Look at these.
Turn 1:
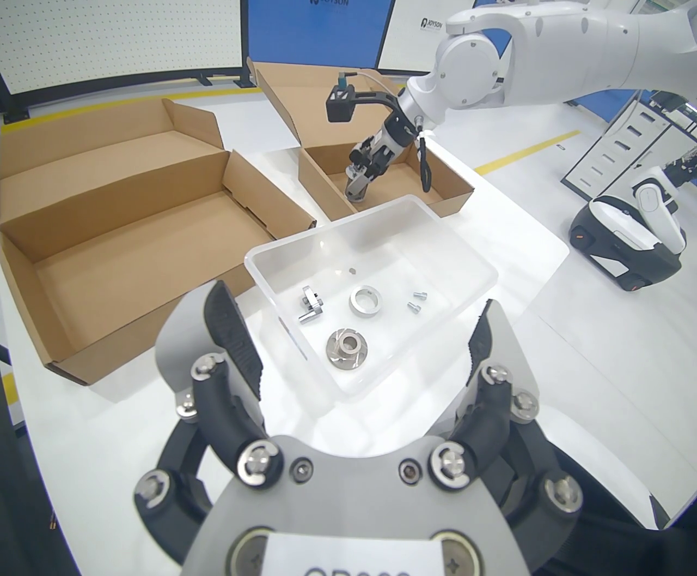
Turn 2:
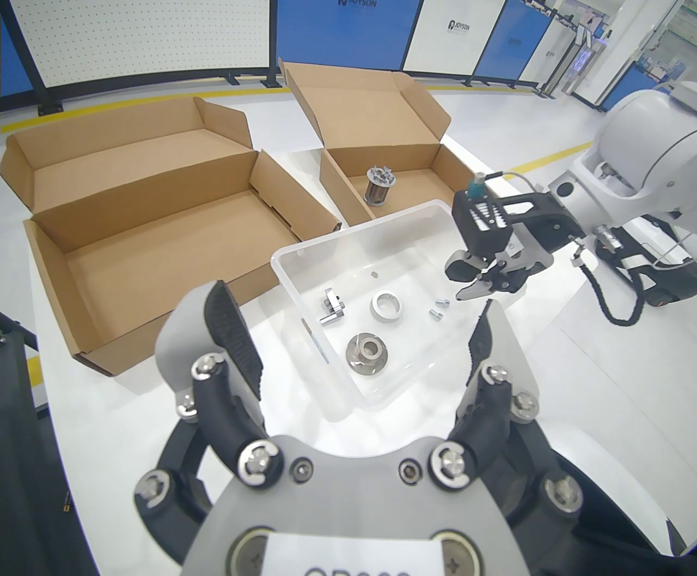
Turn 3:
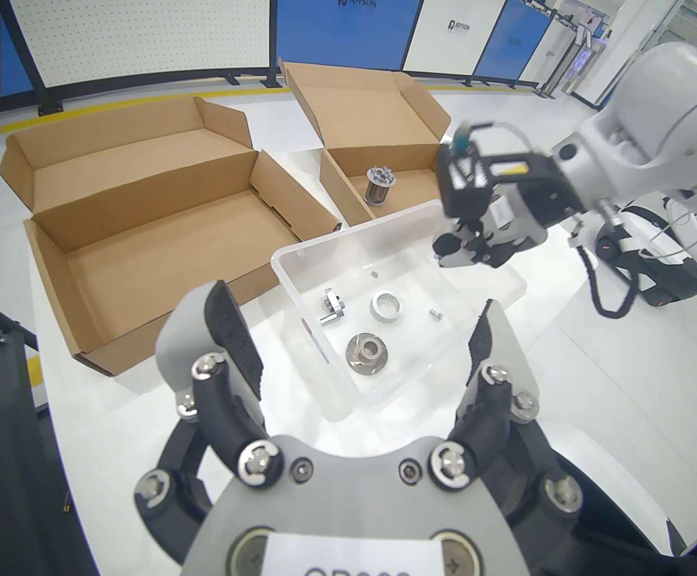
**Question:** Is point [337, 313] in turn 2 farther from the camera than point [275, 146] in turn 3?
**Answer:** No.

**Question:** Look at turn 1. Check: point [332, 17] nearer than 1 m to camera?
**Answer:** No.

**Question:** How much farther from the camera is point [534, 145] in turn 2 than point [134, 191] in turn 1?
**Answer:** 2.367 m.

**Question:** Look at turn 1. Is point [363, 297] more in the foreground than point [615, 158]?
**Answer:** Yes.

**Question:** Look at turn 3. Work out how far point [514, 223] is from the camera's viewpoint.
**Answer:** Approximately 0.255 m.

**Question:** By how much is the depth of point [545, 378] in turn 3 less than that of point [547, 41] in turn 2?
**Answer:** 2.274 m.

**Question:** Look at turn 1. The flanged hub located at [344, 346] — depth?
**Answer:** Approximately 0.359 m.

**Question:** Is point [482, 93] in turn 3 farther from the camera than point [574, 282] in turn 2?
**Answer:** Yes.

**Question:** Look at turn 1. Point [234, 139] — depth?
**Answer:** Approximately 1.366 m.

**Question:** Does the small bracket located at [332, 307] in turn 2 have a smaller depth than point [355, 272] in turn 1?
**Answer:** Yes.

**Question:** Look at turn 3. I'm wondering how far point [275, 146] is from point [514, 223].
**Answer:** Approximately 1.490 m.

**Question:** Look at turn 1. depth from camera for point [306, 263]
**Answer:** Approximately 0.378 m.

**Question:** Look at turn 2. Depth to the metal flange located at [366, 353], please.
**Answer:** Approximately 0.346 m.

